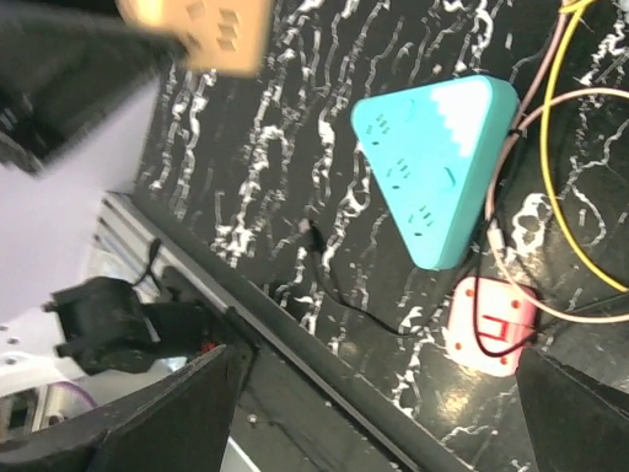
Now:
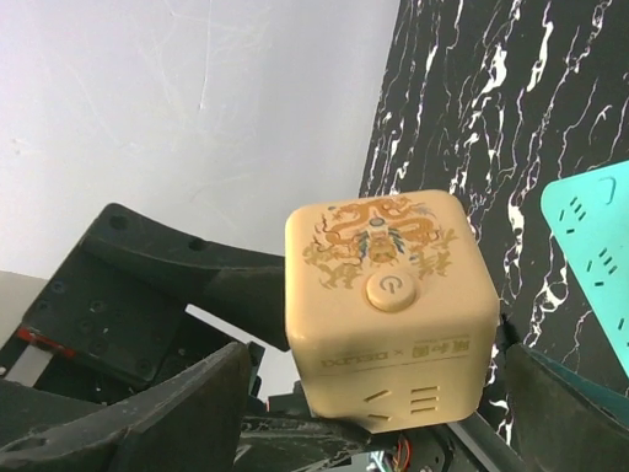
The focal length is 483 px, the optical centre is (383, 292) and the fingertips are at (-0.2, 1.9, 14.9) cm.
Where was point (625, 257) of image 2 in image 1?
[417, 165]
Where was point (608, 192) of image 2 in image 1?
[407, 111]
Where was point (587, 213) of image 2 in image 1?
[390, 128]
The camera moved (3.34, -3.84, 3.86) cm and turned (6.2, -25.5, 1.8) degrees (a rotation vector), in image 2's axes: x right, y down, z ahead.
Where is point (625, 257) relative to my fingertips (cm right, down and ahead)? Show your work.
Same point in image 1: (417, 165)
Lens distortion: small
Corrected for the turn = (417, 165) rotated by (-6.2, 25.5, -1.8) degrees = (649, 202)
Shift in y = 202 − 257 = -55 px
Pixels from centre = 202 − 292 = -90 px
Depth = (focal length × move down − pixels from centre × move ahead) / shift = (483 × (-3.84) − (-90) × 3.86) / (-55) = (-1854.72 − (-347.4)) / (-55) = -1507.32 / (-55) = 27.4 cm
Right of the camera = (x − centre x) × depth / focal length = (625 − 383) × 27.4 / 483 = 13.7 cm
Down from the camera = (y − centre y) × depth / focal length = (257 − 292) × 27.4 / 483 = -2.0 cm
From the fingertips = (right, down, depth) − fingertips = (13.7, -2.0, 27.4) − (-0.2, 1.9, 14.9) = (13.9, -3.9, 12.5) cm
Between the fingers? no
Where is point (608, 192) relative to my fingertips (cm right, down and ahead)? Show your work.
Same point in image 1: (407, 111)
Lens distortion: small
Corrected for the turn = (407, 111) rotated by (-6.2, 25.5, -1.8) degrees = (632, 146)
Shift in y = 146 − 192 = -46 px
Pixels from centre = 146 − 292 = -146 px
Depth = (focal length × move down − pixels from centre × move ahead) / shift = (483 × (-3.84) − (-146) × 3.86) / (-46) = (-1854.72 − (-563.56)) / (-46) = -1291.16 / (-46) = 28.1 cm
Right of the camera ≈ 13.2 cm
Down from the camera ≈ -5.9 cm
From the fingertips = (right, down, depth) − fingertips = (13.2, -5.9, 28.1) − (-0.2, 1.9, 14.9) = (13.4, -7.8, 13.2) cm
Between the fingers? no
